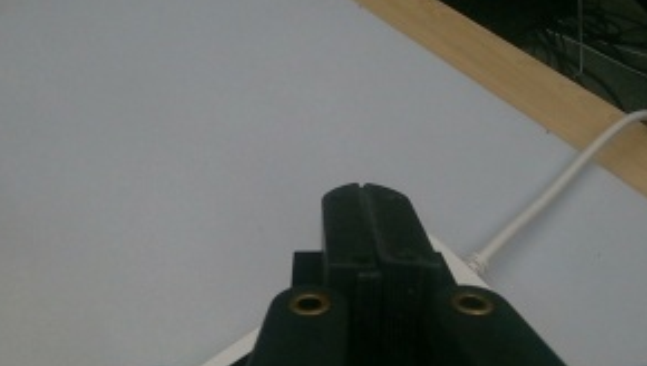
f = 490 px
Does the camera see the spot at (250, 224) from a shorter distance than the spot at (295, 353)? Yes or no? no
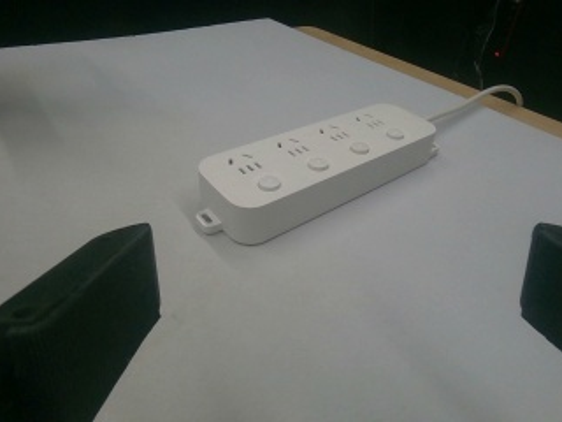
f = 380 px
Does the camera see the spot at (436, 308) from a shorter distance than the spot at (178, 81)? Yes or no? yes
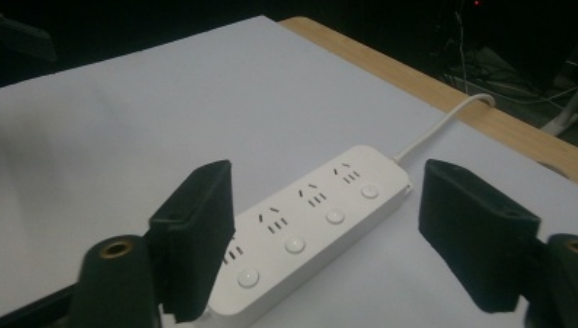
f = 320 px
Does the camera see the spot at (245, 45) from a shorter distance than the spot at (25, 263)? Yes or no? no
